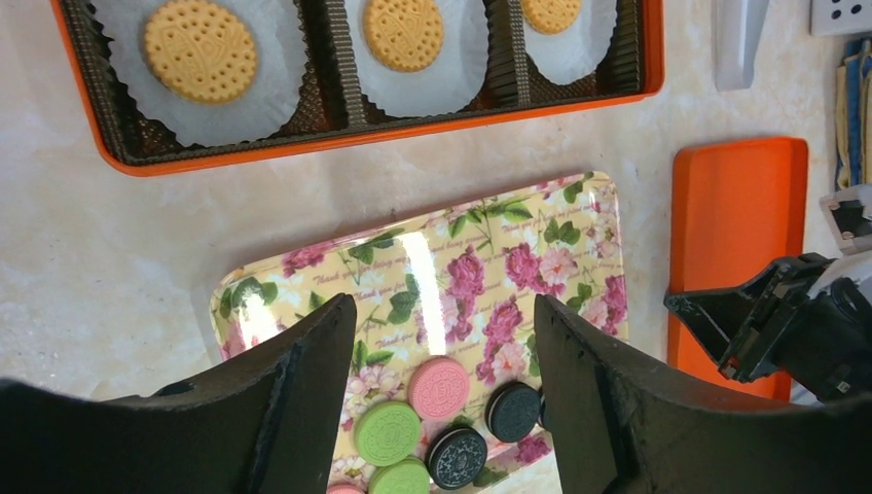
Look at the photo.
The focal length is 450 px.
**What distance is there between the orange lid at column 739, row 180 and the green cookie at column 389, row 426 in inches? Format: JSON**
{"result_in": 16.4}

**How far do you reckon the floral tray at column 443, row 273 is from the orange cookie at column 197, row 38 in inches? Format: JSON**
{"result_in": 7.5}

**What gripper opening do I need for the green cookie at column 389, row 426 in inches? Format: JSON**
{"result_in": 1.7}

